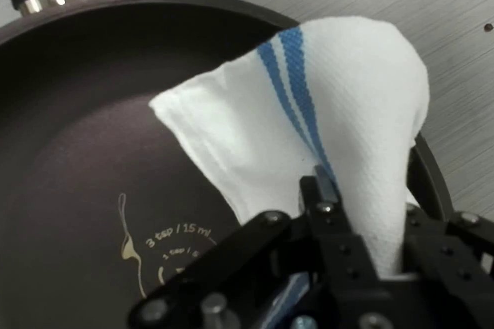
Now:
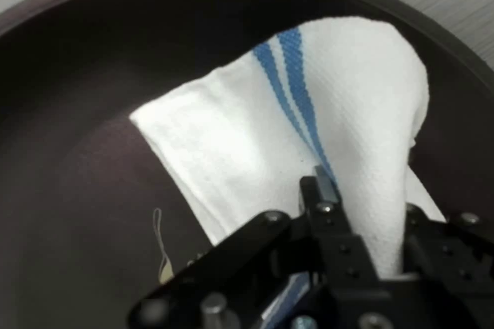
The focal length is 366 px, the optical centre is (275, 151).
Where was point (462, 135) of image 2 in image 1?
hidden
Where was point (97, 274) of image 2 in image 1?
[69, 248]
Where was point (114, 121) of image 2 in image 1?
[90, 118]
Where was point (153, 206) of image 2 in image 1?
[120, 191]
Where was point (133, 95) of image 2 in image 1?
[106, 96]
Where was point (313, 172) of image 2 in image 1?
moved
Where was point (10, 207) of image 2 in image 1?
out of view
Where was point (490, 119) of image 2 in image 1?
hidden
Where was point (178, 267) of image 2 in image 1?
[140, 244]
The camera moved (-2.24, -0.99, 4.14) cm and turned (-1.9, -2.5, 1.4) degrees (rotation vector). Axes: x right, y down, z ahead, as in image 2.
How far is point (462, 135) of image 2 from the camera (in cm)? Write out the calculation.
In image 1: hidden, so can't triangulate
Estimated depth ≈ 18.0 cm
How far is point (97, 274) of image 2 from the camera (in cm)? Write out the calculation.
In image 1: (69, 248)
Lens distortion: small
Corrected for the turn = (69, 248) rotated by (1.9, 2.5, -1.4) degrees = (93, 238)
Disparity in y = 238 - 274 = -36 px
Pixels from centre = 238 - 151 = 87 px
Depth = (focal length * move down - pixels from centre * move ahead) / disparity = (366 * (-0.99) - 87 * 4.14) / (-36) = (-362.34 - 360.18) / (-36) = -722.52 / (-36) = 20.1 cm
